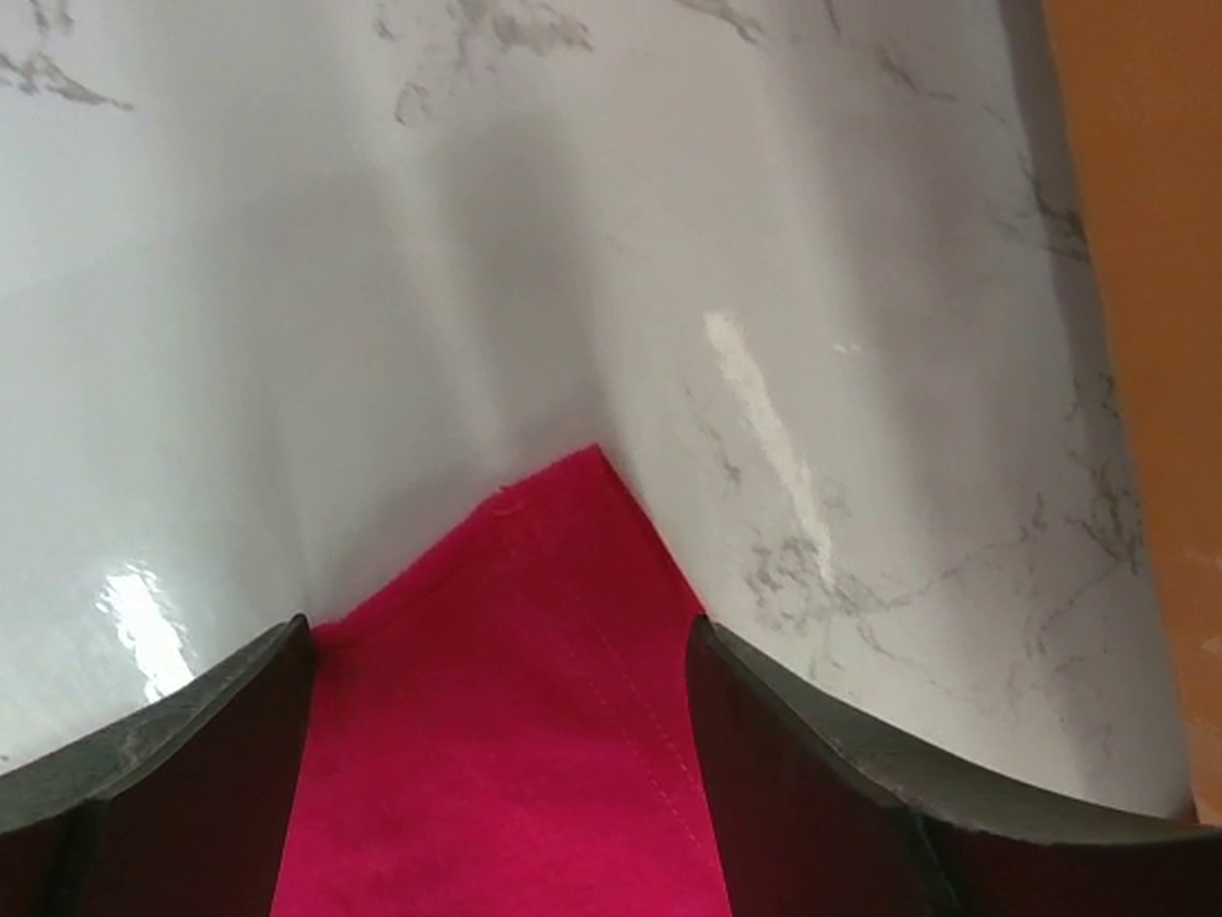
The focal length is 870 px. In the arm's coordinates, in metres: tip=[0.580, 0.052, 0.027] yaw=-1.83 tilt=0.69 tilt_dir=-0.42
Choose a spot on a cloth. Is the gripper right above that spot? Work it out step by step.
Cloth: at (501, 886)
Where the gripper would land: (488, 627)
Error right in the picture ~ 0.002 m
Error up in the picture ~ -0.053 m
Picture right, in the arm's axes = (cos(yaw), sin(yaw)) = (cos(-1.83), sin(-1.83)) = (-0.256, -0.967)
Picture up, in the arm's axes = (-sin(yaw), cos(yaw)) = (0.967, -0.256)
Move = error right * picture right + error up * picture up = 0.002 * (-0.256, -0.967) + (-0.053) * (0.967, -0.256) = (-0.052, 0.012) m
New position = tip + move = (0.580, 0.052) + (-0.052, 0.012) = (0.528, 0.064) m
Distance to move = sqrt((-0.052)**2 + 0.012**2) = 0.053 m
Lined up (within 0.02 m)? 0.053 >= 0.02, so no
